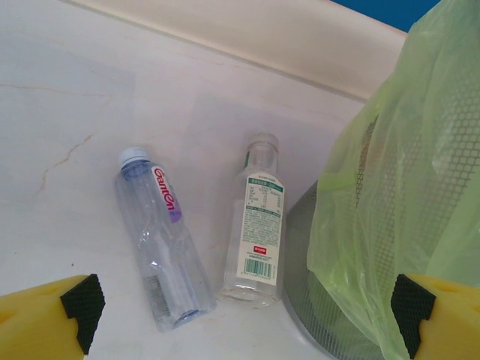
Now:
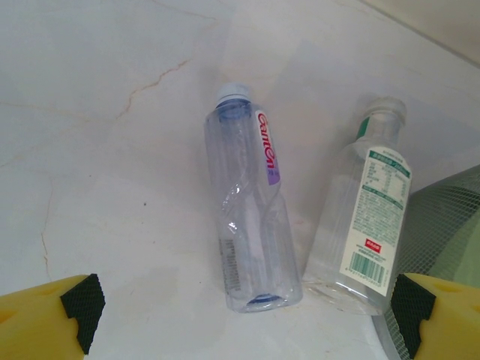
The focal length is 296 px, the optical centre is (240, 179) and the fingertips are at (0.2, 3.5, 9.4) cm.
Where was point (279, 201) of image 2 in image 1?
[184, 233]
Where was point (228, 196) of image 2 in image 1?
[141, 240]
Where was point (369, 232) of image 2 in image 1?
[255, 241]
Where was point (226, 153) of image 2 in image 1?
[134, 205]
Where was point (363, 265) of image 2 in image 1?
[254, 266]
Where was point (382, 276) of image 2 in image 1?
[270, 271]
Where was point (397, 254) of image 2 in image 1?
[281, 251]
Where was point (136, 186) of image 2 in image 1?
[61, 251]
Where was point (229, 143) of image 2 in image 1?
[135, 197]
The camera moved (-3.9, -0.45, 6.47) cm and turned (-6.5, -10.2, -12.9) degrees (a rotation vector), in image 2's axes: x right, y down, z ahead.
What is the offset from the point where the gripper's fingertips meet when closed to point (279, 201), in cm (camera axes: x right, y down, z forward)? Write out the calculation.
Match in image 1: (184, 233)
Lens distortion: small
With the camera's turn undone = (184, 233) rotated by (6.5, 10.2, 12.9) degrees = (231, 191)
Disparity in x = 231 - 279 = -48 px
Pixels from centre = 231 - 240 = -9 px
Depth = (focal length * move right - pixels from centre * move ahead) / disparity = (296 * (-3.9) - (-9) * 6.47) / (-48) = (-1154.4 - (-58.23)) / (-48) = -1096.17 / (-48) = 22.8 cm
Right of the camera = (x - centre x) * depth / focal length = (279 - 240) * 22.8 / 296 = 3.0 cm
Down from the camera = (y - centre y) * depth / focal length = (201 - 179) * 22.8 / 296 = 1.7 cm
Offset = (right, down, depth) - fingertips = (3.0, 1.7, 22.8) - (0.2, 3.5, 9.4) = (2.8, -1.8, 13.4) cm
Between the fingers? no
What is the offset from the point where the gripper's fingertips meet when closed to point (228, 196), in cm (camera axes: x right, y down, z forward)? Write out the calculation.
Match in image 1: (141, 240)
Lens distortion: small
With the camera's turn undone = (141, 240) rotated by (6.5, 10.2, 12.9) degrees = (191, 187)
Disparity in x = 191 - 228 = -37 px
Pixels from centre = 191 - 240 = -49 px
Depth = (focal length * move right - pixels from centre * move ahead) / disparity = (296 * (-3.9) - (-49) * 6.47) / (-37) = (-1154.4 - (-317.03)) / (-37) = -837.37 / (-37) = 22.6 cm
Right of the camera = (x - centre x) * depth / focal length = (228 - 240) * 22.6 / 296 = -0.9 cm
Down from the camera = (y - centre y) * depth / focal length = (196 - 179) * 22.6 / 296 = 1.3 cm
Offset = (right, down, depth) - fingertips = (-0.9, 1.3, 22.6) - (0.2, 3.5, 9.4) = (-1.1, -2.2, 13.2) cm
Between the fingers? no
